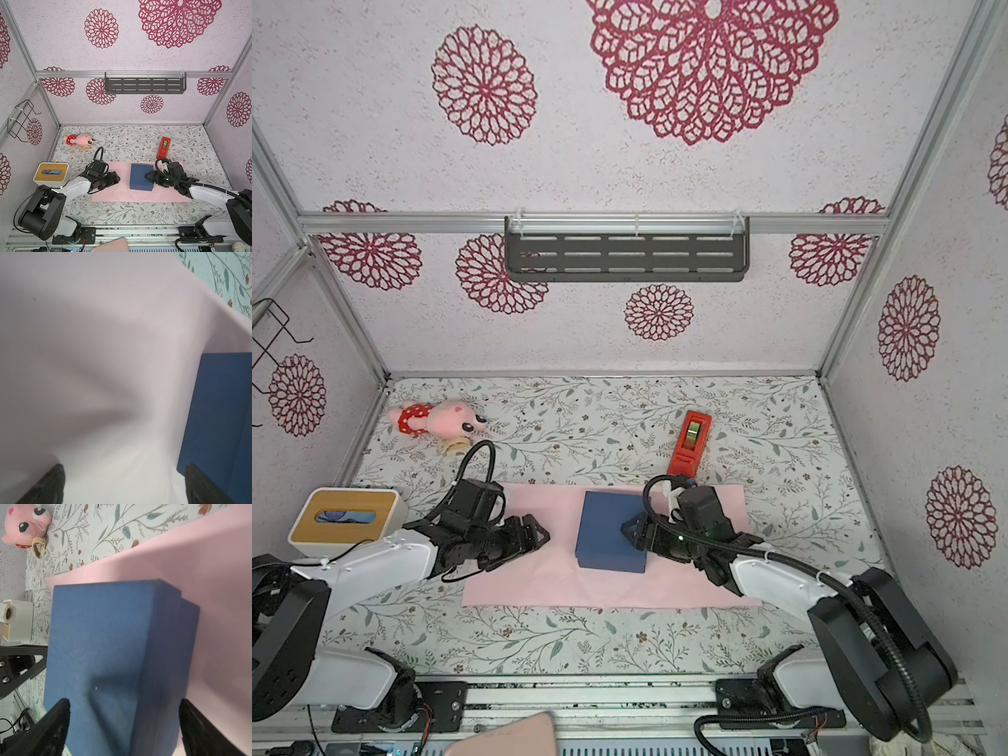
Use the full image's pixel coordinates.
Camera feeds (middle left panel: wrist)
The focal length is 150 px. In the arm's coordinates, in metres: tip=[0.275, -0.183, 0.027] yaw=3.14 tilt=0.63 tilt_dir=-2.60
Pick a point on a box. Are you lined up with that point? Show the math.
Box: at (251, 427)
Where the gripper would land if lowered vertically: (107, 452)
Error right in the picture ≈ 0.103 m
Error up in the picture ≈ 0.014 m
Picture right, in the arm's axes = (cos(yaw), sin(yaw)) = (cos(3.14), sin(3.14)) = (-1.000, 0.002)
Picture up, in the arm's axes = (-sin(yaw), cos(yaw)) = (-0.002, -1.000)
Move = error right * picture right + error up * picture up = 0.103 * (-1.000, 0.002) + 0.014 * (-0.002, -1.000) = (-0.103, -0.014) m
New position = tip + move = (0.275, -0.183) + (-0.103, -0.014) = (0.172, -0.197) m
Distance to move = sqrt((-0.103)^2 + (-0.014)^2) = 0.104 m
Lined up (within 0.02 m)? 0.104 >= 0.02, so no
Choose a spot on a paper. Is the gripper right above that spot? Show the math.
Paper: at (63, 345)
Where the gripper would land if lowered vertically: (107, 452)
Error right in the picture ≈ -0.027 m
Error up in the picture ≈ 0.073 m
Picture right, in the arm's axes = (cos(yaw), sin(yaw)) = (cos(3.14), sin(3.14)) = (-1.000, 0.002)
Picture up, in the arm's axes = (-sin(yaw), cos(yaw)) = (-0.002, -1.000)
Move = error right * picture right + error up * picture up = -0.027 * (-1.000, 0.002) + 0.073 * (-0.002, -1.000) = (0.027, -0.073) m
New position = tip + move = (0.275, -0.183) + (0.027, -0.073) = (0.302, -0.256) m
Distance to move = sqrt(0.027^2 + (-0.073)^2) = 0.078 m
Lined up (within 0.02 m)? 0.078 >= 0.02, so no
